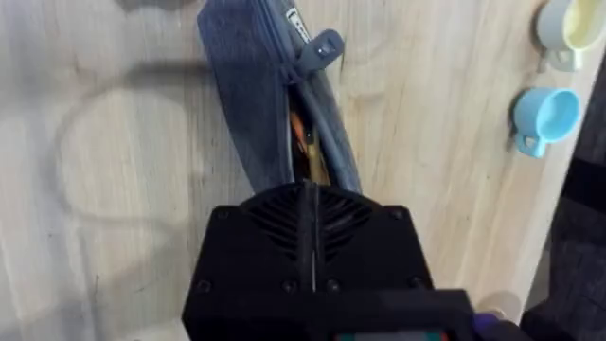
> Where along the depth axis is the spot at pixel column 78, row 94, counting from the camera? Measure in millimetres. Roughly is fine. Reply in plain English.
It's roughly 265 mm from the lens.
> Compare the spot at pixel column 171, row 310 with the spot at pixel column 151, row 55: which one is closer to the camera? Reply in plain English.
It's the spot at pixel column 151, row 55.
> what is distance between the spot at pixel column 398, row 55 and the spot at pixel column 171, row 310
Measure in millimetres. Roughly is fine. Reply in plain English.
Roughly 332 mm.
